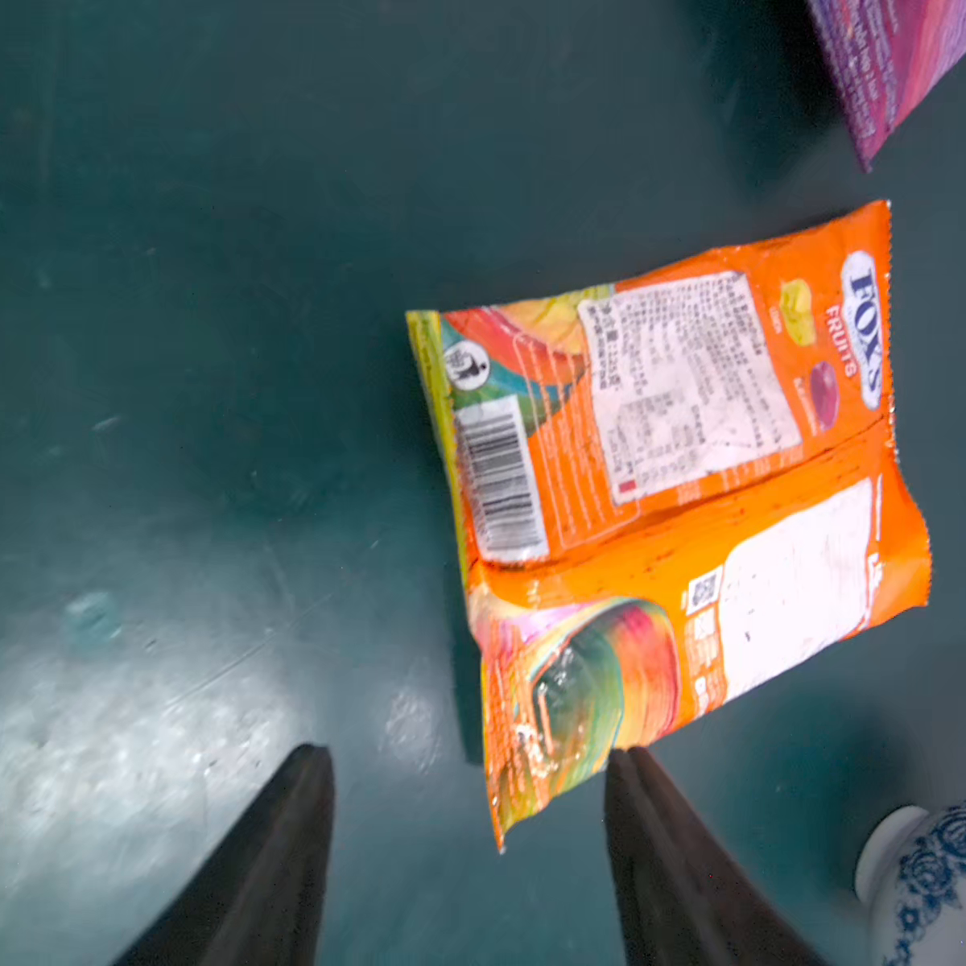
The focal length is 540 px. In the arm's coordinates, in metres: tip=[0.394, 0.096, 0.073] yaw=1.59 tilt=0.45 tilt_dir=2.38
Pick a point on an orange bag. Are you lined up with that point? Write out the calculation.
Orange bag: pixel (687, 518)
Spot straight below the gripper: (394, 633)
Offset right in the picture ≈ 0.074 m
Offset up in the picture ≈ 0.032 m
Picture right, in the arm's axes = (cos(yaw), sin(yaw)) = (cos(1.59), sin(1.59)) = (-0.019, 1.000)
Picture up, in the arm's axes = (-sin(yaw), cos(yaw)) = (-1.000, -0.019)
Move = offset right × picture right + offset up × picture up = 0.074 × (-0.019, 1.000) + 0.032 × (-1.000, -0.019) = (-0.033, 0.073) m
New position = tip + move = (0.394, 0.096) + (-0.033, 0.073) = (0.361, 0.169) m
Distance to move = √((-0.033)² + 0.073²) = 0.080 m
Lined up (within 0.02 m)? 0.080 ≥ 0.02, so no
